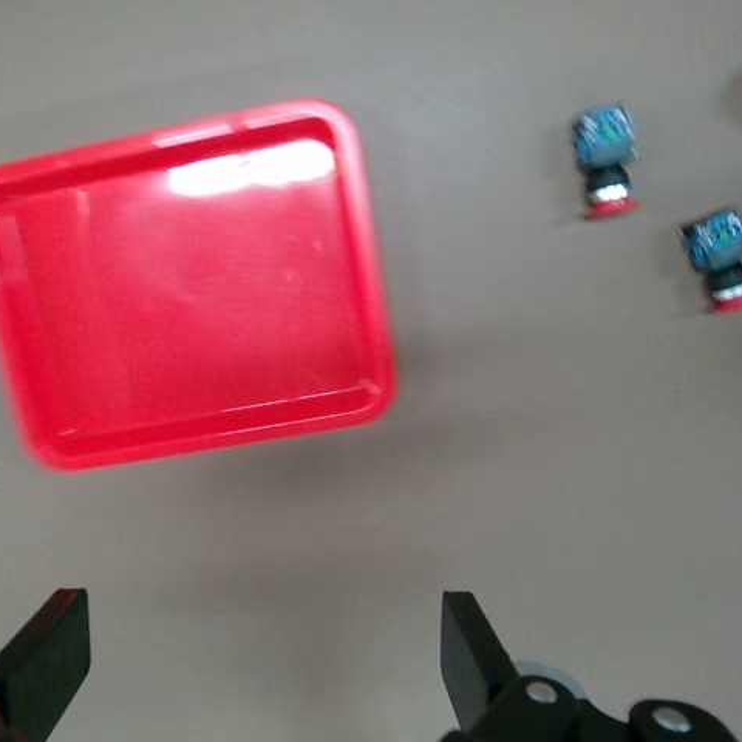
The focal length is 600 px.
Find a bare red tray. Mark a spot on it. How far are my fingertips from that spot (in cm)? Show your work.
Where the fingertips would meet: at (267, 604), depth: about 16.4 cm
Bare red tray: at (175, 294), depth: about 52.1 cm
Forward = object depth - fingertip depth = 52.1 - 16.4 = 35.7 cm
Right of the fingertips: about -10.2 cm
Down from the fingertips: about -13.5 cm
Straight-line distance = sqrt(forward^2 + right^2 + down^2) = sqrt(35.7^2 + (-10.2)^2 + (-13.5)^2) = 39.5 cm
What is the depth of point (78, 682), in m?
0.142
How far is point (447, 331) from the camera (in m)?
0.518
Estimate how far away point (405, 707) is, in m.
0.608
